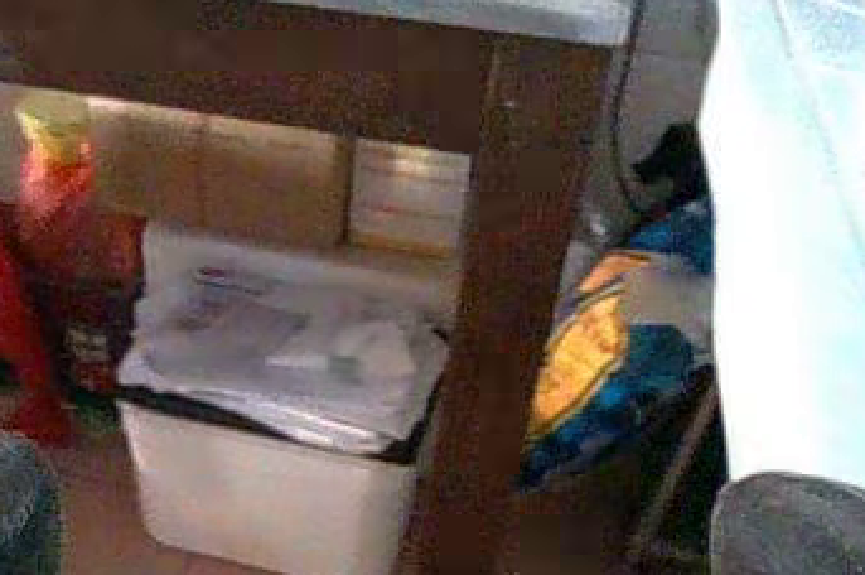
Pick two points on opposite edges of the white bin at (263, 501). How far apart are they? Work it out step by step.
Physical span ≈ 30.0 cm
Endpoints: (136, 474), (402, 532)
Span in pixels = sqrt((402 - 136)^2 + (532 - 474)^2) = 272 px
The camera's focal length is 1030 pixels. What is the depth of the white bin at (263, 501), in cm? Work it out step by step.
Depth = focal length * physical span / span in pixels = 1030 * 30.0 / 272 = 113.6 cm
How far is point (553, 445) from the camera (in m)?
1.061
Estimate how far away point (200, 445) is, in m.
1.068
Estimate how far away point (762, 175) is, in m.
0.346
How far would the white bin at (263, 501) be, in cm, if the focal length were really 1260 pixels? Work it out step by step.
Depth = focal length * physical span / span in pixels = 1260 * 30.0 / 272 = 139.0 cm
